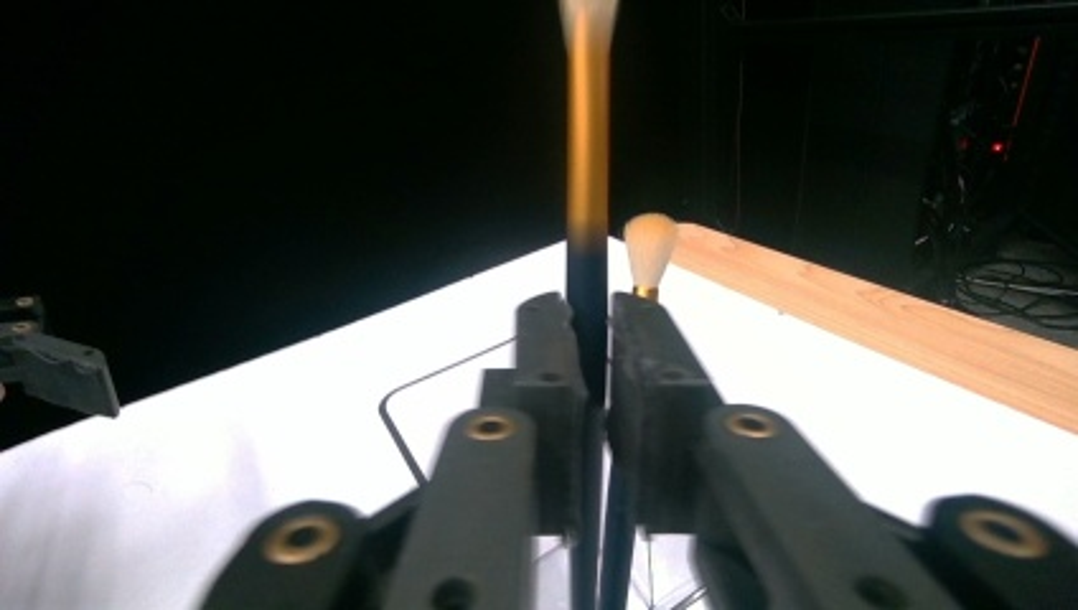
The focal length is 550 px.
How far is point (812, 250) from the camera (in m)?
1.432
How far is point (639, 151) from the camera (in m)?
1.305
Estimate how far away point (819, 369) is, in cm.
29.5
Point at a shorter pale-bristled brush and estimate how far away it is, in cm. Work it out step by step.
Position in the image: (652, 252)
Edge pixels: (628, 247), (669, 261)
Span in the image = √((669 − 628)² + (261 − 247)²) = 43 px
Actual span ≈ 1.1 cm
Distance = focal length × actual span ÷ span in the image = 550 × 1.1 ÷ 43 = 14.1 cm
